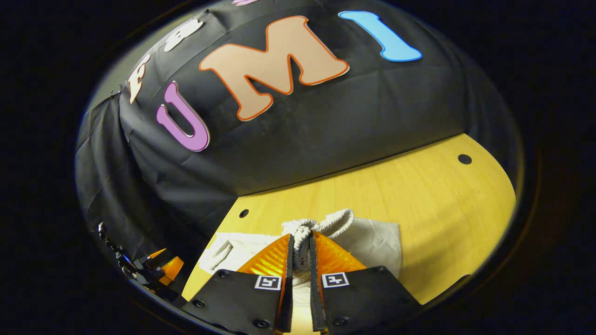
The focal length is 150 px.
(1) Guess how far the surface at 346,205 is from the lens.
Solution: 37.9 cm
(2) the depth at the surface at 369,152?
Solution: 44.4 cm
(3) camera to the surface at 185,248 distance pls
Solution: 68.3 cm
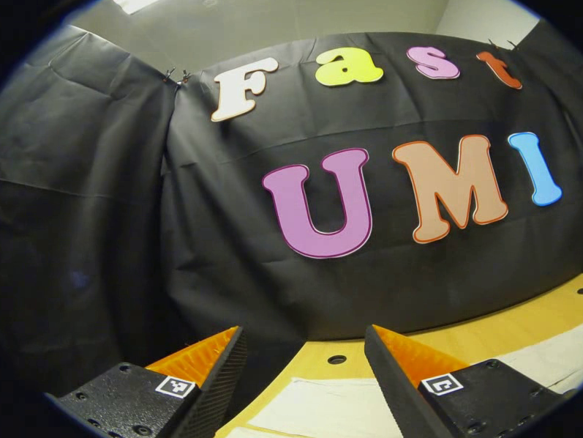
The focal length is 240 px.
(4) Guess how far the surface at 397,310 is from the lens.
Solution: 58.8 cm
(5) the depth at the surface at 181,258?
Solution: 73.1 cm
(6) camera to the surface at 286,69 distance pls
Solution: 70.9 cm
